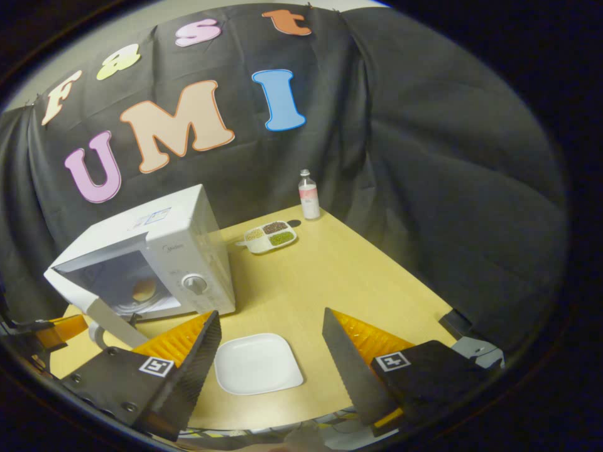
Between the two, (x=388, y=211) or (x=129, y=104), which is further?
(x=388, y=211)

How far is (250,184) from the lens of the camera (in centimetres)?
71.4

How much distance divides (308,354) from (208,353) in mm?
254

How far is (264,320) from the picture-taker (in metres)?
0.355

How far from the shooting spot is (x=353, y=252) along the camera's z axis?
19.76 inches

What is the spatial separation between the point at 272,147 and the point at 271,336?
674 millimetres

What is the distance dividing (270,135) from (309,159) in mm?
182

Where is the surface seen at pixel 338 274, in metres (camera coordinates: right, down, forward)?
(0.087, 0.125, 0.443)

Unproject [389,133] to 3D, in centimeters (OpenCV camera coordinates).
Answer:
(37.9, -42.4, 68.1)

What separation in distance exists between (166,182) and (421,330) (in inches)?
33.71

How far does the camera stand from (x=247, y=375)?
0.776ft

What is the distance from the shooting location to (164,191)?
0.586 meters

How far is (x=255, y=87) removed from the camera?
546 mm

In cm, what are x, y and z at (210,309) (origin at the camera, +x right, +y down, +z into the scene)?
(-17.7, 19.2, 34.0)

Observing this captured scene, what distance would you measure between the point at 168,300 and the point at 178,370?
1.384 feet

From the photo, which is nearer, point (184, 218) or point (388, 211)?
point (184, 218)

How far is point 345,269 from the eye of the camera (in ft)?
1.495

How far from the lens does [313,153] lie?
2.407ft

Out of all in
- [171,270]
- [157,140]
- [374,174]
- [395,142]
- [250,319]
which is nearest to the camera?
[171,270]

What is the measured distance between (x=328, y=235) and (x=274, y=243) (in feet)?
0.536

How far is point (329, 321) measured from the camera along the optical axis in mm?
133

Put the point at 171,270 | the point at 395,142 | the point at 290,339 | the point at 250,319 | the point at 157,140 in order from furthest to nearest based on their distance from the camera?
the point at 395,142
the point at 157,140
the point at 250,319
the point at 290,339
the point at 171,270

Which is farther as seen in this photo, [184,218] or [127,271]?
[127,271]
